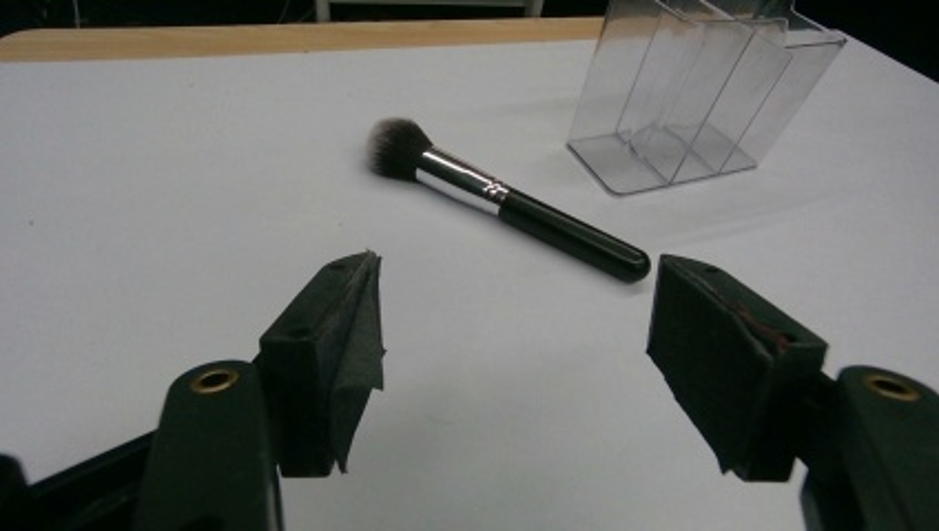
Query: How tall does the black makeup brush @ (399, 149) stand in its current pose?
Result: It's 2.3 centimeters tall.
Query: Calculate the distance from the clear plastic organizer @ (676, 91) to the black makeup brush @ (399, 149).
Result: About 14.2 centimeters apart.
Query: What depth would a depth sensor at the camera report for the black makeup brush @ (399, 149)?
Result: Somewhere near 25.6 centimeters.
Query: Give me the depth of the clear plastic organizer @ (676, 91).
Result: That's 23.5 centimeters.
